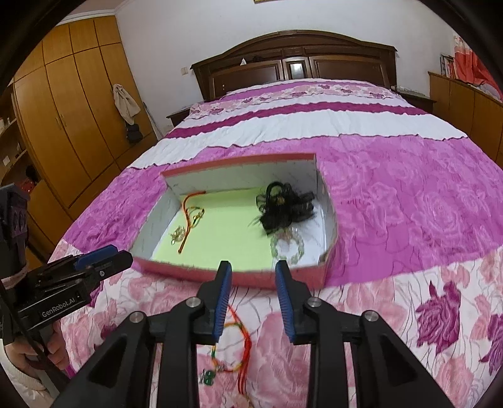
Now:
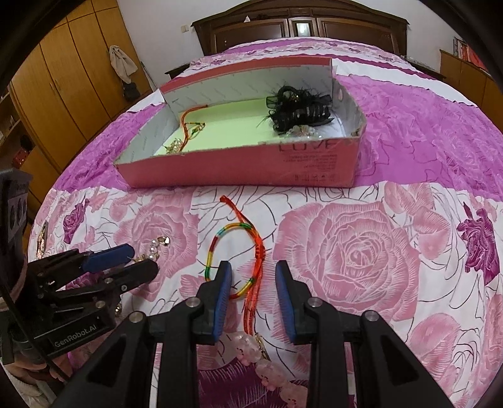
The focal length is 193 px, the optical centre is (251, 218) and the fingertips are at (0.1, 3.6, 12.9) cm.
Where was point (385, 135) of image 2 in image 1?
[360, 231]
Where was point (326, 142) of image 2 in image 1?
[297, 269]
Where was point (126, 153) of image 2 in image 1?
[137, 241]
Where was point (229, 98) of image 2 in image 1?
[224, 186]
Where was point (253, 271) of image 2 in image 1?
[243, 356]
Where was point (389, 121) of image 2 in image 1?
[367, 211]
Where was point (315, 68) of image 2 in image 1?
[300, 163]
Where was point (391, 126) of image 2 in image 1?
[368, 217]
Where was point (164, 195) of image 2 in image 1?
[175, 286]
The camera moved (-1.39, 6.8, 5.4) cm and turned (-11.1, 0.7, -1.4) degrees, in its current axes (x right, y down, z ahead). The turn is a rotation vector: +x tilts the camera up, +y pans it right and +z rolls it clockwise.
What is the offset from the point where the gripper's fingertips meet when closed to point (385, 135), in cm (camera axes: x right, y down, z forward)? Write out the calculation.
In image 1: (360, 231)
Lens distortion: too large to triangulate
Depth ≈ 16.3 cm
Right of the camera ≈ 15.0 cm
Down from the camera ≈ -9.3 cm
From the fingertips = (right, down, depth) − fingertips = (15.0, -9.3, 16.3) − (0.1, 3.6, 12.9) = (14.9, -12.9, 3.4) cm
If I closed now, would that point be between the fingertips? no
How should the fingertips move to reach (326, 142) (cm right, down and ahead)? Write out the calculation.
In image 1: (297, 269)
Lens distortion: too large to triangulate
Depth ≈ 12.0 cm
Right of the camera ≈ 5.2 cm
Down from the camera ≈ -5.2 cm
From the fingertips = (right, down, depth) − fingertips = (5.2, -5.2, 12.0) − (0.1, 3.6, 12.9) = (5.1, -8.8, -0.9) cm
If I closed now, would that point be between the fingertips? no
